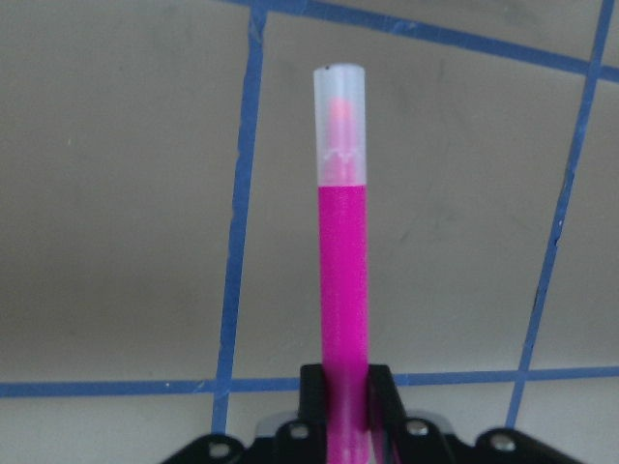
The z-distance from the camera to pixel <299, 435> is 11.1 centimetres.
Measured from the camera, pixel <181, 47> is 24.8 centimetres away.
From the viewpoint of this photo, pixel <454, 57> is 28.9 centimetres away.
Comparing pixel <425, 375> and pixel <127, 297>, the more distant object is pixel <425, 375>.
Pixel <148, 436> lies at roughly 29.4 centimetres from the camera.
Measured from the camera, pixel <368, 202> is 29.7 centimetres away.
